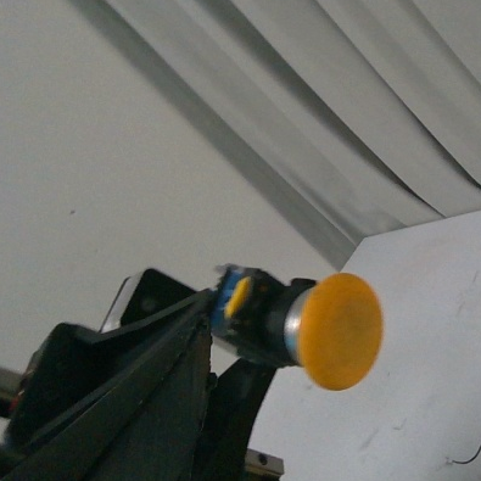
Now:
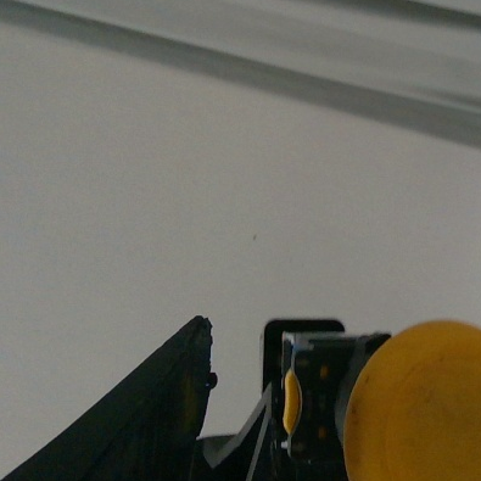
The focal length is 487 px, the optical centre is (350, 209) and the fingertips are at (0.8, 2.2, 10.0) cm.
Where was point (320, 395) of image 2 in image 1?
[257, 300]
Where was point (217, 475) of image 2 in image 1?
[87, 350]
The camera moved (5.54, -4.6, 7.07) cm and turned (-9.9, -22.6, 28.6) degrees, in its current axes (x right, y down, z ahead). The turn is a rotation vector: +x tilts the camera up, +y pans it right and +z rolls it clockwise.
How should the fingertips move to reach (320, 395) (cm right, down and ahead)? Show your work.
In image 1: (257, 300)
Lens distortion: small
Without the rotation = (257, 300) rotated by (9.9, 22.6, -28.6) degrees = (478, 203)
Parallax in y = 203 − 395 = -192 px
Pixels from centre = 203 − 209 = -6 px
Depth = (focal length × move down − pixels from centre × move ahead) ÷ parallax = (487 × (-4.6) − (-6) × 7.07) ÷ (-192) = (-2240.2 − (-42.42)) ÷ (-192) = -2197.78 ÷ (-192) = 11.4 cm
Right of the camera = (x − centre x) × depth ÷ focal length = (320 − 350) × 11.4 ÷ 487 = -0.7 cm
Down from the camera = (y − centre y) × depth ÷ focal length = (395 − 209) × 11.4 ÷ 487 = 4.4 cm
From the fingertips = (right, down, depth) − fingertips = (-0.7, 4.4, 11.4) − (0.8, 2.2, 10.0) = (-1.5, 2.2, 1.4) cm
Between the fingers? no
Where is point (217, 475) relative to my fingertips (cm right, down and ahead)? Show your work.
In image 1: (87, 350)
Lens distortion: small
Without the rotation = (87, 350) rotated by (9.9, 22.6, -28.6) degrees = (364, 305)
Parallax in y = 305 − 475 = -170 px
Pixels from centre = 305 − 209 = 96 px
Depth = (focal length × move down − pixels from centre × move ahead) ÷ parallax = (487 × (-4.6) − 96 × 7.07) ÷ (-170) = (-2240.2 − 678.72) ÷ (-170) = -2918.92 ÷ (-170) = 17.2 cm
Right of the camera = (x − centre x) × depth ÷ focal length = (217 − 350) × 17.2 ÷ 487 = -4.7 cm
Down from the camera = (y − centre y) × depth ÷ focal length = (475 − 209) × 17.2 ÷ 487 = 9.4 cm
From the fingertips = (right, down, depth) − fingertips = (-4.7, 9.4, 17.2) − (0.8, 2.2, 10.0) = (-5.5, 7.2, 7.2) cm
Between the fingers? no
